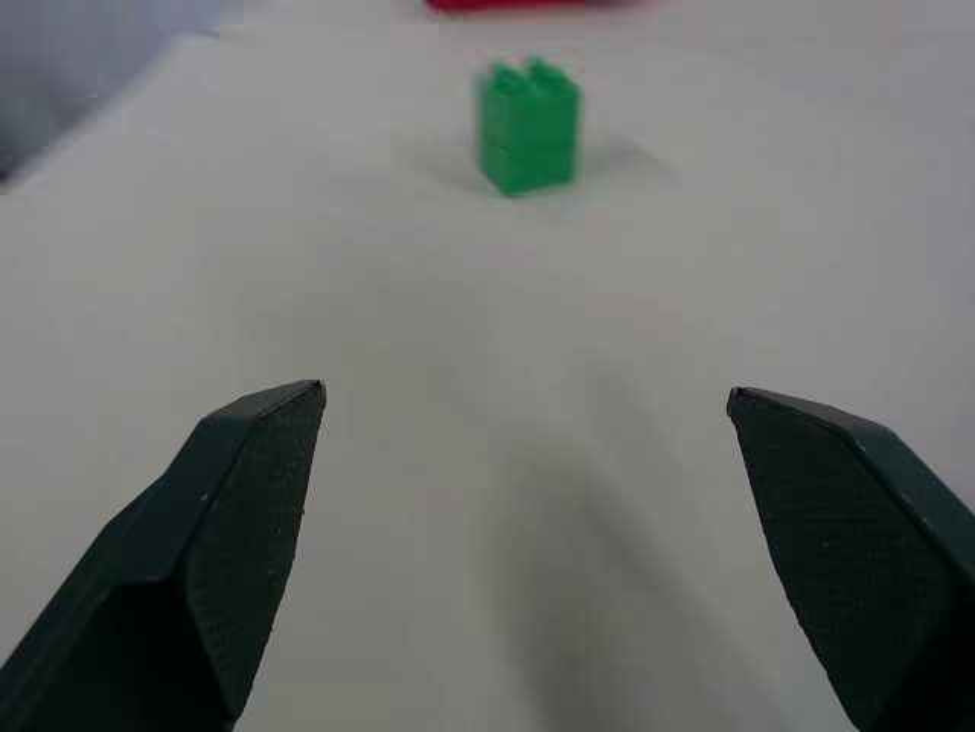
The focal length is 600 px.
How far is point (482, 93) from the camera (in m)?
0.26
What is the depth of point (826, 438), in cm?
7.5
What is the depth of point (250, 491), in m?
0.07
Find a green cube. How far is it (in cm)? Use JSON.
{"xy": [529, 125], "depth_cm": 24.4}
